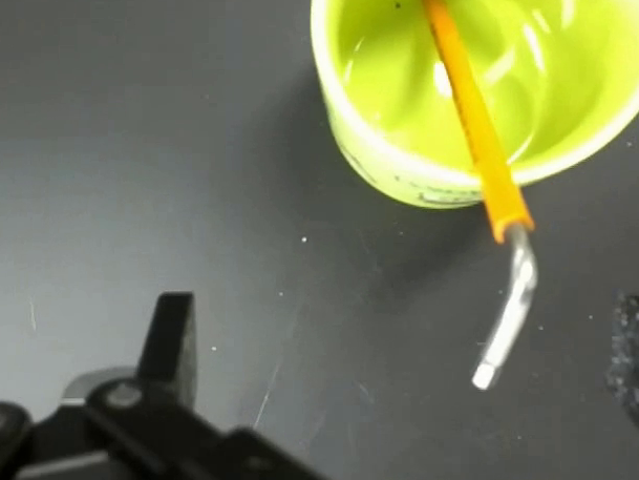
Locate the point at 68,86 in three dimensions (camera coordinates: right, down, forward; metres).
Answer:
(-0.098, -0.060, 0.292)

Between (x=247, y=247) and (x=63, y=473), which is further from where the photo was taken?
(x=247, y=247)

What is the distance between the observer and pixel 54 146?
292 mm

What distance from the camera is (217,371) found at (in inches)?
11.35

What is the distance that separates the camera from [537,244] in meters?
0.29

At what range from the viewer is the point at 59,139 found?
29.2 centimetres

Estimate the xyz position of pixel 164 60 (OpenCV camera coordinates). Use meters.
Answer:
(-0.060, -0.069, 0.292)

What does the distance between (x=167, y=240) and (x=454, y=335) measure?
0.370 ft

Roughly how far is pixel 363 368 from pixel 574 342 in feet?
0.25

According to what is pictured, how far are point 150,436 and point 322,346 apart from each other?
0.610ft

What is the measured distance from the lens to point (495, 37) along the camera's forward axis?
27.8 cm

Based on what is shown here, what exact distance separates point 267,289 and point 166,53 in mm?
98

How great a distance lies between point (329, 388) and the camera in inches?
11.31

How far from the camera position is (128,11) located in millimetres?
293

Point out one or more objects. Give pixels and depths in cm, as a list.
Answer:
- pen (473, 113): 19.8 cm

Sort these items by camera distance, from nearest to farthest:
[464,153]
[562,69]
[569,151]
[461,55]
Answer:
[569,151], [461,55], [562,69], [464,153]

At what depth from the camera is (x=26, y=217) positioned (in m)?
0.29

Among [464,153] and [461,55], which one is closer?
[461,55]
